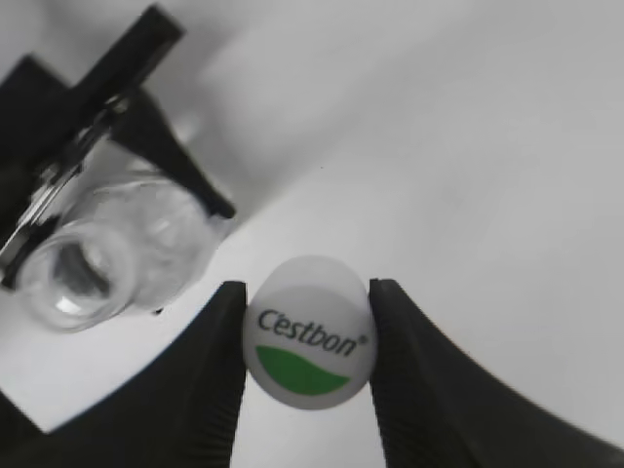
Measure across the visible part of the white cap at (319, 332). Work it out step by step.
Physical span ≈ 2.9 cm
Edges: (243, 332), (375, 332)
Apparent span = 375 − 243 = 132 px
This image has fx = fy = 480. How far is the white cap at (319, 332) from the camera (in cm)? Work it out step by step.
Distance from the camera = focal length × physical span / apparent span = 480 × 2.9 / 132 = 10.5 cm
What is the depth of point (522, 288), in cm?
33.0
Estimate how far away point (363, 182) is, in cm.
31.7
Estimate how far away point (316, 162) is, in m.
0.314
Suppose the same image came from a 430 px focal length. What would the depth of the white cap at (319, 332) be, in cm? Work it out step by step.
Distance from the camera = focal length × physical span / apparent span = 430 × 2.9 / 132 = 9.4 cm
